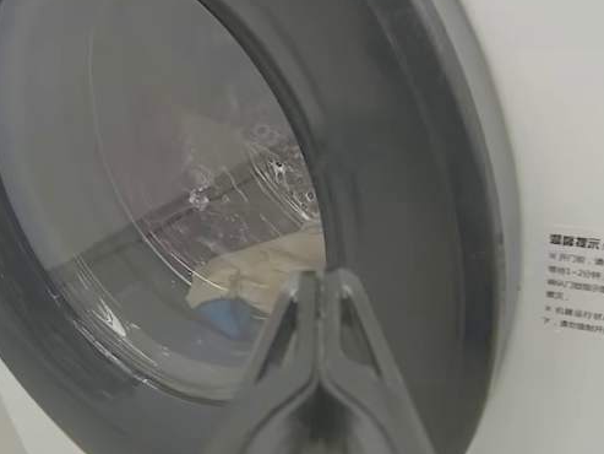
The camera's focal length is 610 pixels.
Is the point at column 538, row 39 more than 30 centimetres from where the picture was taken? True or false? false
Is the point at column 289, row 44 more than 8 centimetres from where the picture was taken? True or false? true
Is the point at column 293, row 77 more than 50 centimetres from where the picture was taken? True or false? false
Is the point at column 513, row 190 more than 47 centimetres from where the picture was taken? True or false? false
